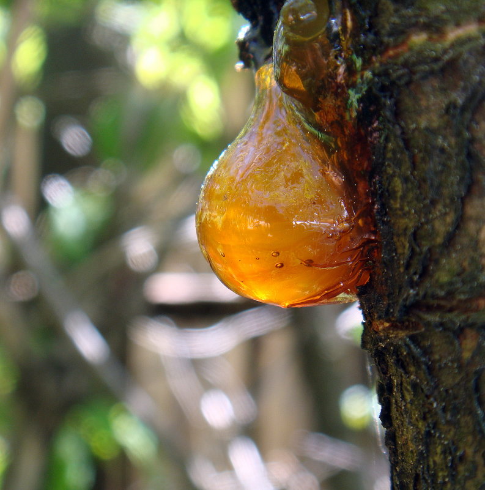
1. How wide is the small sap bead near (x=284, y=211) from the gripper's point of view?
Best guess: 2.0 centimeters.
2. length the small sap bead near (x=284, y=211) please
Approximately 2.9 centimeters.
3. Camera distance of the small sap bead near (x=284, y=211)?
Approximately 10.0 centimeters.
